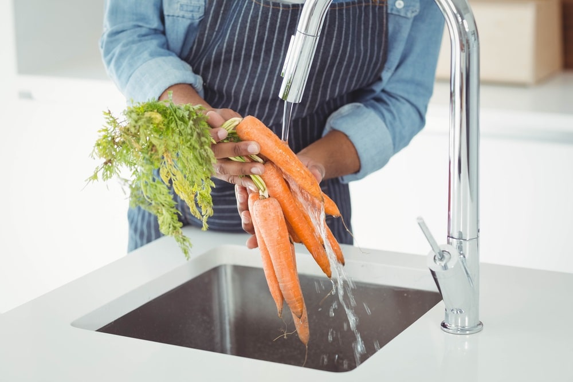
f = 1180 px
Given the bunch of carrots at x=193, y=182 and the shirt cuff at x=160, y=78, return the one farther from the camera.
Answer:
shirt cuff
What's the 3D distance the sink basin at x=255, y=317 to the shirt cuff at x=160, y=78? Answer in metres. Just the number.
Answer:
0.37
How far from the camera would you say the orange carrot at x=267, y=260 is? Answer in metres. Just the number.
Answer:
1.54
